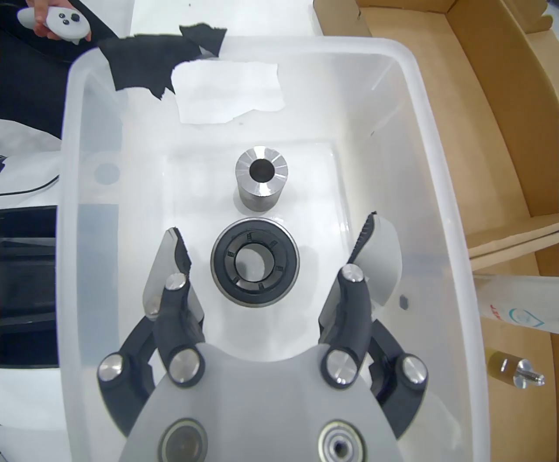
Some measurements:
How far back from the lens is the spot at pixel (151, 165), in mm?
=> 195 millimetres.
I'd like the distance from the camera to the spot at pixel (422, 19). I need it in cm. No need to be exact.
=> It's roughly 25 centimetres from the lens.
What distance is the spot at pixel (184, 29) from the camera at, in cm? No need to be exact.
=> 10 centimetres or so.
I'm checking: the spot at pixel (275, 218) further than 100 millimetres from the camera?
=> yep
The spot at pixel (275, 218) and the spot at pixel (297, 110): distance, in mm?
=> About 93 millimetres, straight-line.
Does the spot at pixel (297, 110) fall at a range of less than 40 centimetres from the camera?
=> yep
